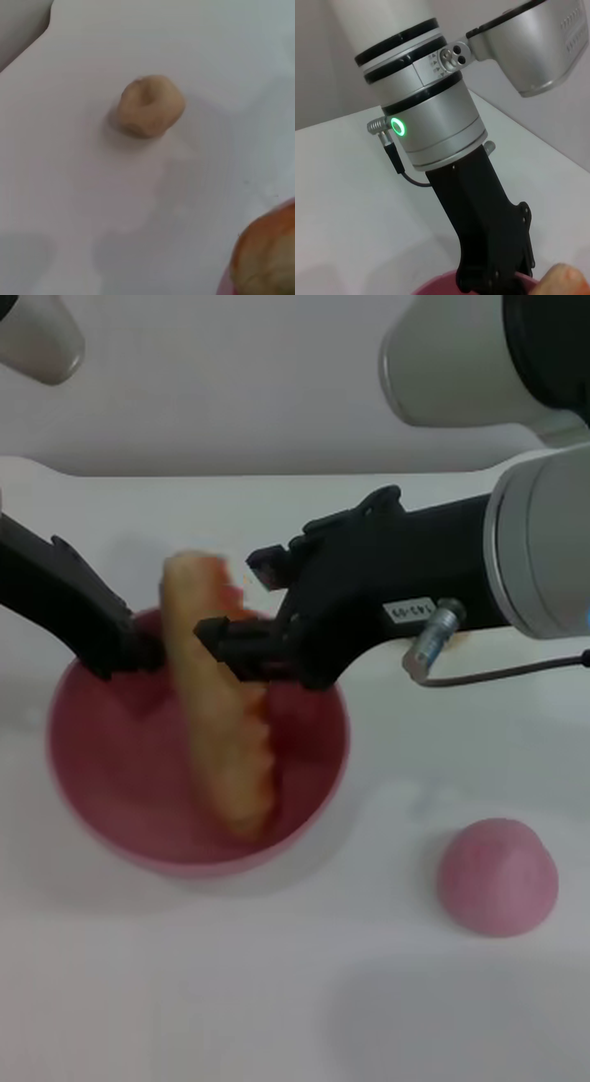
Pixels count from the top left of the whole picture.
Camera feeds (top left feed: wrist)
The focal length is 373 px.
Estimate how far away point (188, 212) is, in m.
0.321
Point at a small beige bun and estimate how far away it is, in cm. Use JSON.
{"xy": [150, 106], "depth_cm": 32.7}
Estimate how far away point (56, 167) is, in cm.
33.2
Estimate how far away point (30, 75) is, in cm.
38.5
